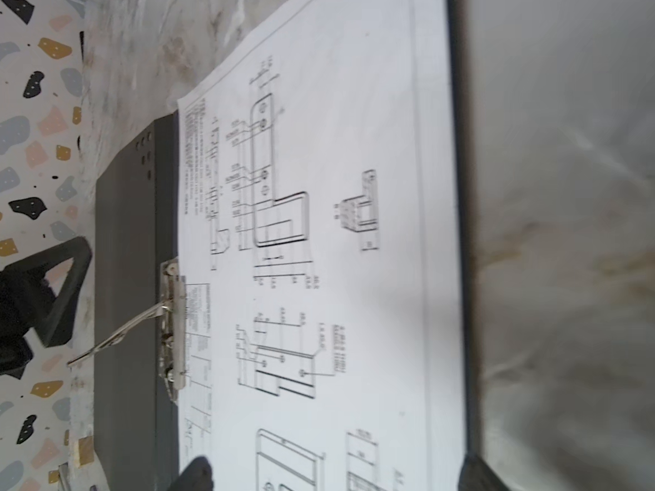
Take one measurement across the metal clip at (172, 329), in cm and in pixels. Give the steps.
Real size: about 9.6 cm
Opposite edges: (172, 259), (172, 401)
Size in the image = 401 - 259 = 142 px
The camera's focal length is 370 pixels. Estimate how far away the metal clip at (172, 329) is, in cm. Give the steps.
Depth = focal length * real size / size in the image = 370 * 9.6 / 142 = 25.0 cm
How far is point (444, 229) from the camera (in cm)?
11.7
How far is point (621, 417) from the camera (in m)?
0.086
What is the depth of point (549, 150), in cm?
9.8
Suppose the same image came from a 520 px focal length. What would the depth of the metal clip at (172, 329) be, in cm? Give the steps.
Depth = focal length * real size / size in the image = 520 * 9.6 / 142 = 35.2 cm
